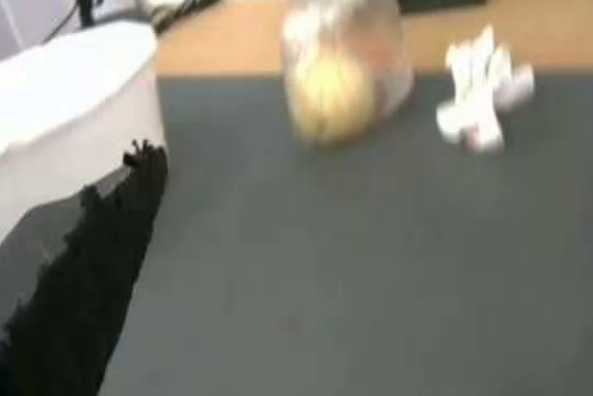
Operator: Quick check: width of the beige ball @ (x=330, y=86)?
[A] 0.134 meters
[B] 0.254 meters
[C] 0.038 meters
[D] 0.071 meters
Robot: [D] 0.071 meters
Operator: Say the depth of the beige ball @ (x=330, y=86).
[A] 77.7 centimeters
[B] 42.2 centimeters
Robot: [B] 42.2 centimeters
